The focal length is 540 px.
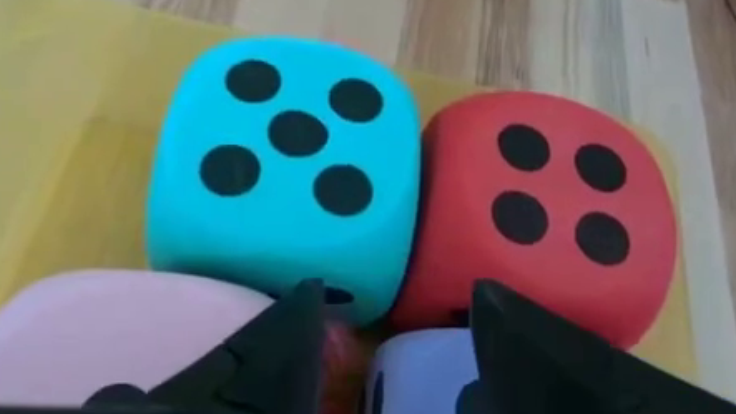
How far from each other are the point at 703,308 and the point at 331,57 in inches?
8.12

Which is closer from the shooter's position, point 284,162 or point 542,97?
point 284,162

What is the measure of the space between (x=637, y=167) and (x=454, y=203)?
2.50 inches

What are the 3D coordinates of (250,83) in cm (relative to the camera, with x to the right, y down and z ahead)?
(-3.7, -3.8, 16.6)

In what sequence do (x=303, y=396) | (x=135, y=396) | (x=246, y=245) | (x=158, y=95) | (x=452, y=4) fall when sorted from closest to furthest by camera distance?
(x=303, y=396), (x=135, y=396), (x=246, y=245), (x=158, y=95), (x=452, y=4)

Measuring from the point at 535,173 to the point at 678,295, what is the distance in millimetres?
136

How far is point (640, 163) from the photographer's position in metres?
0.177

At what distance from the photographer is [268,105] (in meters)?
0.164

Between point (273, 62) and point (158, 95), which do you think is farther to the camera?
point (158, 95)

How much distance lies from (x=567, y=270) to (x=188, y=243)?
106 mm

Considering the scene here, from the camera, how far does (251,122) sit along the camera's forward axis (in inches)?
6.30

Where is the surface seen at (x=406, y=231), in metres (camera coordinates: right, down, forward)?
(0.011, 0.007, 0.159)

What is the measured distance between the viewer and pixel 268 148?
6.18 inches

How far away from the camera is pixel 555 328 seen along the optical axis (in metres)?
0.081

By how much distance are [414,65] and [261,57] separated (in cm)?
13.3

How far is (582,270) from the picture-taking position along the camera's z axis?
156 millimetres

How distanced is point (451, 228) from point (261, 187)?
0.184 ft

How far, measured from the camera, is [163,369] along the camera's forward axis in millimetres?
126

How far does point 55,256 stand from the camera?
8.33 inches

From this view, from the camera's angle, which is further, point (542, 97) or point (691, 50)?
point (691, 50)

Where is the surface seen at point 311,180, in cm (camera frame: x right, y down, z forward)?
(-1.6, -0.8, 15.5)

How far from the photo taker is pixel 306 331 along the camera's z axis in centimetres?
8.1

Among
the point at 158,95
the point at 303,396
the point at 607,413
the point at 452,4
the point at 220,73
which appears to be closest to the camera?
the point at 607,413
